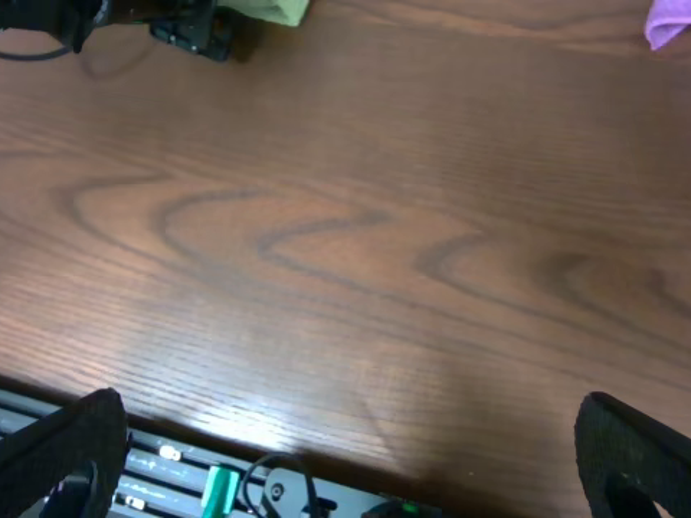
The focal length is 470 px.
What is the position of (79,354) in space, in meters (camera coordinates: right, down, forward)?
(-0.223, 0.080, 0.390)

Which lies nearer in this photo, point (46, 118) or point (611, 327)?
point (611, 327)

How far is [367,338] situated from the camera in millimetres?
368

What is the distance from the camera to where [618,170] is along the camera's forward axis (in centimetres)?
37.5

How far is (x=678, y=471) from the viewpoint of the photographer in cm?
6.6

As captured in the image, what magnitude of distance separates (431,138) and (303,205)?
0.123 meters

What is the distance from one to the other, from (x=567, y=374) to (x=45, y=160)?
48.8cm

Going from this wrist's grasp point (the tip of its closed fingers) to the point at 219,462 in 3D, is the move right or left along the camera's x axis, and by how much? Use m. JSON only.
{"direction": "left", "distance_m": 0.091}

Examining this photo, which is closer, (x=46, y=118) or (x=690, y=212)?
(x=690, y=212)

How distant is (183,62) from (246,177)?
135 millimetres

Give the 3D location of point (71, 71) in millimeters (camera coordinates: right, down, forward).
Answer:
(-266, -182, 449)

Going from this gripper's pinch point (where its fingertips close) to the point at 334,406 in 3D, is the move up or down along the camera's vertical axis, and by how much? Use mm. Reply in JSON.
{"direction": "down", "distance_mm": 79}

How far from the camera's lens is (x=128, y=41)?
0.449m

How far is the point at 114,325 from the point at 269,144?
204 mm

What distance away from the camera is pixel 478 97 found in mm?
400

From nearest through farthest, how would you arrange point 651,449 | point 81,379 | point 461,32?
1. point 651,449
2. point 81,379
3. point 461,32

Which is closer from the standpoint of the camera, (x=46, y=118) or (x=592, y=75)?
(x=592, y=75)

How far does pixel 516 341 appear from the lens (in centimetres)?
35.6

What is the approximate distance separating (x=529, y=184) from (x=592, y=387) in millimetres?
164

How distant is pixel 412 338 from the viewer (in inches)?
14.36

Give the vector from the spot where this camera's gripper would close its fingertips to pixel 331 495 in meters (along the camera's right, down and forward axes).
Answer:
(-0.009, 0.129, 0.228)

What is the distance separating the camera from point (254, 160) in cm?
40.9

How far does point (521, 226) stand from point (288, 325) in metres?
0.204

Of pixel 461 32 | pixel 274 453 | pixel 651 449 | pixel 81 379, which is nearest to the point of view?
pixel 651 449

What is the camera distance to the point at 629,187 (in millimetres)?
371

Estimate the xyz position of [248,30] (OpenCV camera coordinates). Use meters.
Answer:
(-0.091, -0.215, 0.437)

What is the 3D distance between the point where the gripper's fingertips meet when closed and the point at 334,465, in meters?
0.283
